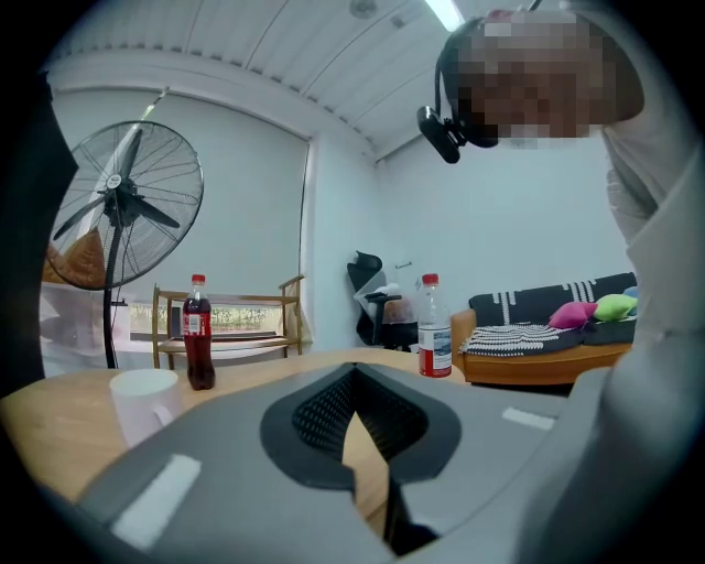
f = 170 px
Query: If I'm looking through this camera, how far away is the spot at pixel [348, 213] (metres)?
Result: About 1.59 meters
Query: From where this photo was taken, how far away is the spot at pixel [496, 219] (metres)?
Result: About 1.19 meters
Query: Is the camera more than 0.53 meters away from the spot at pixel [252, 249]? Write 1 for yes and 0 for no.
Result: 1
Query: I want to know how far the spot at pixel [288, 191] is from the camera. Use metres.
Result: About 1.37 meters
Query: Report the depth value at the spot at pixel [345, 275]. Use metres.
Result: About 1.46 meters
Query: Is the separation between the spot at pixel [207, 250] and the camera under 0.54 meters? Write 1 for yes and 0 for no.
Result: 0
